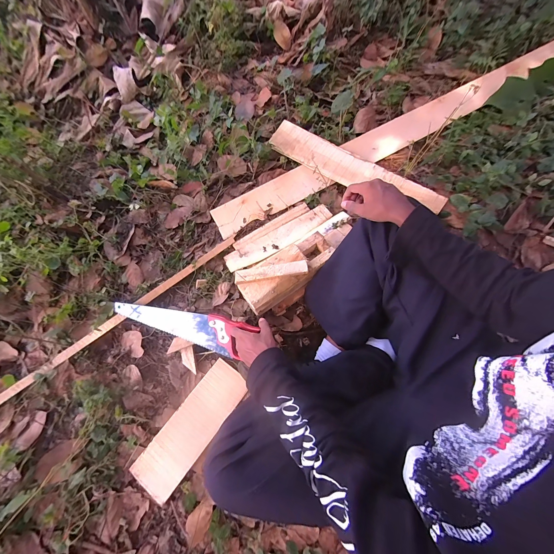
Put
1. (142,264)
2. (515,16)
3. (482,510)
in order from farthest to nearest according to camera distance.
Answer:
1. (515,16)
2. (142,264)
3. (482,510)

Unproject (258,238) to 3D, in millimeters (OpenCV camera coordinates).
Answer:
(-56, -116, 764)

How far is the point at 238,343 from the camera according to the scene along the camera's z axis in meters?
0.535

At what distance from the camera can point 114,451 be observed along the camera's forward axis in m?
0.600

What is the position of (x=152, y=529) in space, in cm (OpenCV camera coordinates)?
(-27.2, 55.1, 55.4)

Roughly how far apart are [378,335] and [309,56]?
1.125m

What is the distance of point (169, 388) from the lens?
0.650m

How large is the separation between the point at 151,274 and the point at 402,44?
4.502 feet

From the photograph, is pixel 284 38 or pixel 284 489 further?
pixel 284 38

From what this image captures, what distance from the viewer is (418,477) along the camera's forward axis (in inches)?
11.09

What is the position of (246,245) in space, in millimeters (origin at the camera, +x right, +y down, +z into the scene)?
(-90, -95, 757)

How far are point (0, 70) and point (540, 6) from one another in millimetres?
2472

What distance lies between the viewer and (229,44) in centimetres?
109.3

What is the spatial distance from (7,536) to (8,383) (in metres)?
0.314

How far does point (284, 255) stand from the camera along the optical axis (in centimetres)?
65.2

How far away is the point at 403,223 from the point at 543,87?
1.027 metres

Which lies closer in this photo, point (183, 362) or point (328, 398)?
point (328, 398)

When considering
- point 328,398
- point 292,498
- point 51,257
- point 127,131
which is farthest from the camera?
point 127,131

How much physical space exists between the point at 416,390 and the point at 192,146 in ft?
3.246

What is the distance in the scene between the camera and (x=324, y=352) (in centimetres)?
59.8

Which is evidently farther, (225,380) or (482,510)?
(225,380)

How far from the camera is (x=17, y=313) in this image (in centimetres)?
71.6

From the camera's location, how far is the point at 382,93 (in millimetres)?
968
